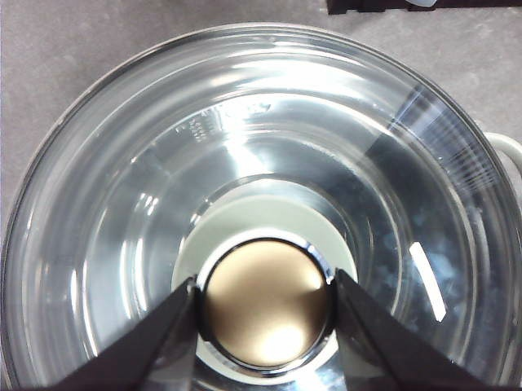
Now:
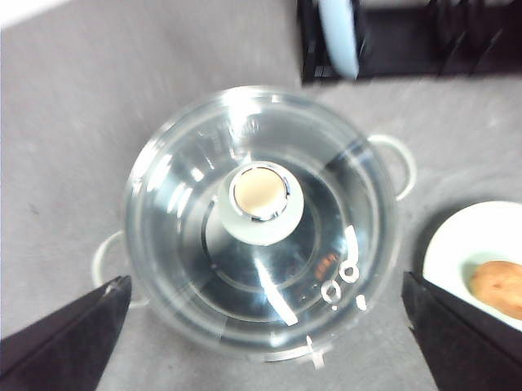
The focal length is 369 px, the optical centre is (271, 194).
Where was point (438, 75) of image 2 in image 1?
out of view
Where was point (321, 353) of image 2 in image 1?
out of view
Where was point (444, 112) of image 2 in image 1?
out of view
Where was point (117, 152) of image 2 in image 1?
[40, 123]
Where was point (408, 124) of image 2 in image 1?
[486, 79]
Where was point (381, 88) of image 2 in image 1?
[449, 19]
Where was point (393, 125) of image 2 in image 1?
[464, 81]
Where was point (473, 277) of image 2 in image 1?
out of view
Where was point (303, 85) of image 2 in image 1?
[331, 10]
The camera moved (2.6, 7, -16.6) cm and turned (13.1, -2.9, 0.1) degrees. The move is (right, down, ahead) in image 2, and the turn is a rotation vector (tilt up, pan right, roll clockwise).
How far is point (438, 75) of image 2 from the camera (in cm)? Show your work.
Match in image 1: out of view, so can't triangulate
Depth ≈ 52.7 cm
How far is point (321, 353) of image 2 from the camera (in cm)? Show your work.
Match in image 1: out of view, so can't triangulate
Depth ≈ 43.0 cm
